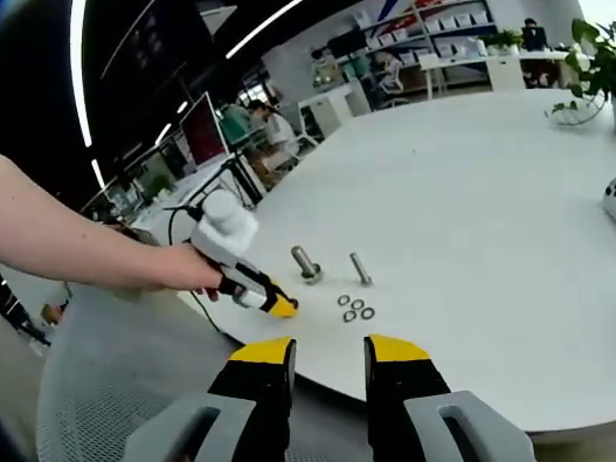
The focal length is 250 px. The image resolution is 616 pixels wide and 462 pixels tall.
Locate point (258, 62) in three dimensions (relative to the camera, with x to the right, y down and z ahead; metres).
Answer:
(-1.199, -3.932, 4.737)

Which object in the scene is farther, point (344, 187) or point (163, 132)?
point (163, 132)

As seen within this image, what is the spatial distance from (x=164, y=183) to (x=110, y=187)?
2.193 m

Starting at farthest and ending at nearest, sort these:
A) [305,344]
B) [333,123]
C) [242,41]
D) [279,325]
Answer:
[242,41] > [333,123] > [279,325] > [305,344]

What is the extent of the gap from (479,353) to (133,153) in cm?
628.0

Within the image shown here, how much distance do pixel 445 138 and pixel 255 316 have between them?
649mm

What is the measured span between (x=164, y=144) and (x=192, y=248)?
18.622ft

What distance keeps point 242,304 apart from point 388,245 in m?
0.243

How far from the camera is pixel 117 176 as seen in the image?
4125 millimetres

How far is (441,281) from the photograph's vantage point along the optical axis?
0.284 metres

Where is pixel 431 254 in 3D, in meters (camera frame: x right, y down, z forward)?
(0.180, 0.034, 0.327)

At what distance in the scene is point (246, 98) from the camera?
516.5 cm

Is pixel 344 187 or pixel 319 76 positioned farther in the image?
pixel 319 76

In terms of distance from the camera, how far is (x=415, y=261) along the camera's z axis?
333 mm

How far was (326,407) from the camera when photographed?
228 millimetres

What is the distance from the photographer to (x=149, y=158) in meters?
4.524

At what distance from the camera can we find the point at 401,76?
4.067 m

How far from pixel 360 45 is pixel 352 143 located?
3.632 meters

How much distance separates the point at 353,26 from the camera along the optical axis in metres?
4.061

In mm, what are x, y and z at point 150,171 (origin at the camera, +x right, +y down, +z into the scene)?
(-3513, -1303, 4557)

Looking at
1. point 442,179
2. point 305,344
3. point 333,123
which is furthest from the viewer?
point 333,123

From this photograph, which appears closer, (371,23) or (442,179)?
(442,179)

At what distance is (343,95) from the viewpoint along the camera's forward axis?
3.494 metres
